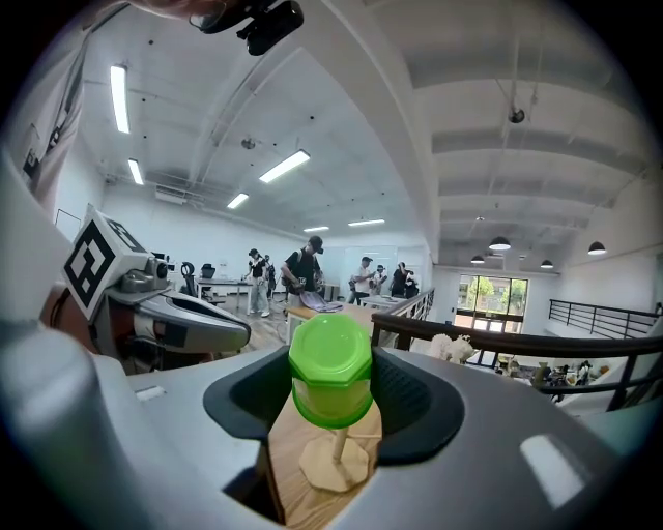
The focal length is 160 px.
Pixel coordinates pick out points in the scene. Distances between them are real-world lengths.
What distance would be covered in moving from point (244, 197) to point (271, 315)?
3033 mm

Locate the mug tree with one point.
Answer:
(337,465)

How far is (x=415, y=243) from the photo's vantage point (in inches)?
191.94

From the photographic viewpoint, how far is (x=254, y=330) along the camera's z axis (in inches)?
104.78

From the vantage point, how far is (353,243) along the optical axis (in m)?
5.871

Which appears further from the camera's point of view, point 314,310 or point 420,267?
point 420,267

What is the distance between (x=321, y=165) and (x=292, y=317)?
11.025ft

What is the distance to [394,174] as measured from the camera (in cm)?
325.2

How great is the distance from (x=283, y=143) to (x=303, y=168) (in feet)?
2.847

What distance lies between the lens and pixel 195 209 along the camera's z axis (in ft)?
12.907

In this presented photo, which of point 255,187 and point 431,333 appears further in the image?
point 255,187

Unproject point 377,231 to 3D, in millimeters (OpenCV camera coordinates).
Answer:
(1683, -1424, 5521)

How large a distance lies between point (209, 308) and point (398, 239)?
224.49 inches

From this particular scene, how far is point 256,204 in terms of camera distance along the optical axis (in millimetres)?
5245

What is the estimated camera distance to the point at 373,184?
12.626ft

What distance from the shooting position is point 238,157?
2898 mm

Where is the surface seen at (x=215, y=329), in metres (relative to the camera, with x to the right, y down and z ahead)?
(-0.102, 0.052, 0.115)

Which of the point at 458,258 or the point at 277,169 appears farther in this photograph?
the point at 458,258
